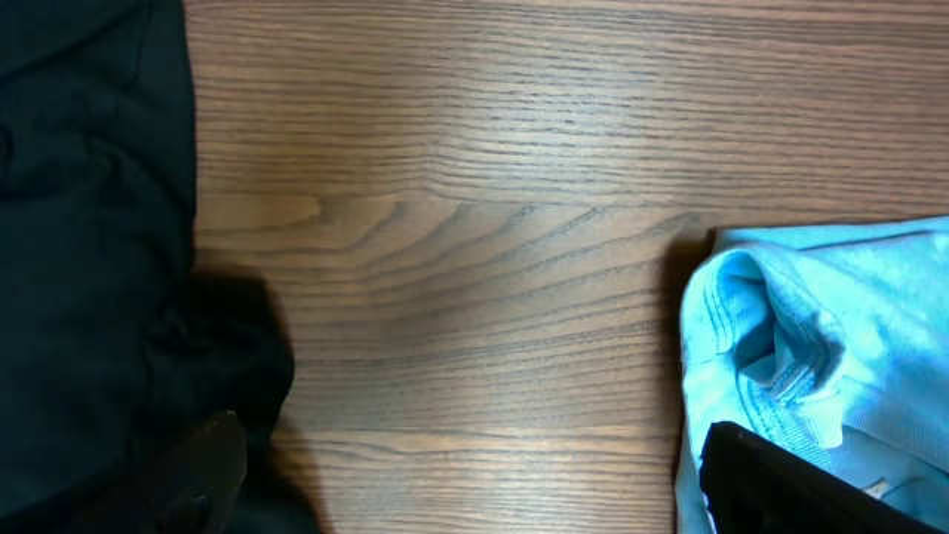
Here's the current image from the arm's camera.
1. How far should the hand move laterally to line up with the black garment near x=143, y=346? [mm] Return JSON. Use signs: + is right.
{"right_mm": -143}
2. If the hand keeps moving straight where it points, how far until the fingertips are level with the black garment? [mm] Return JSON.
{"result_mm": 98}
